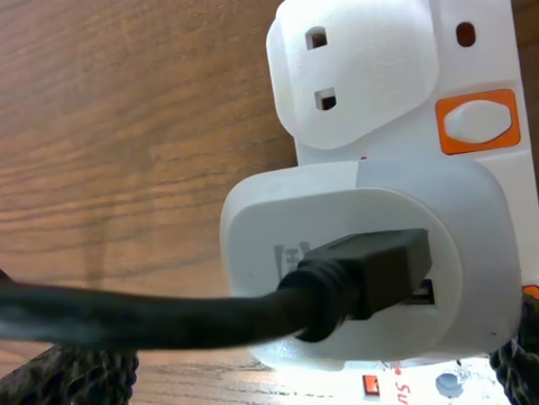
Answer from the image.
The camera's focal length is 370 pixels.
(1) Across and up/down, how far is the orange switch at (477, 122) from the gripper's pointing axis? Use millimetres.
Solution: The gripper should go 49 mm to the right and 50 mm up.
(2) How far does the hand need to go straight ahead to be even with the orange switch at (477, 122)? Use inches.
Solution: About 1.0 in.
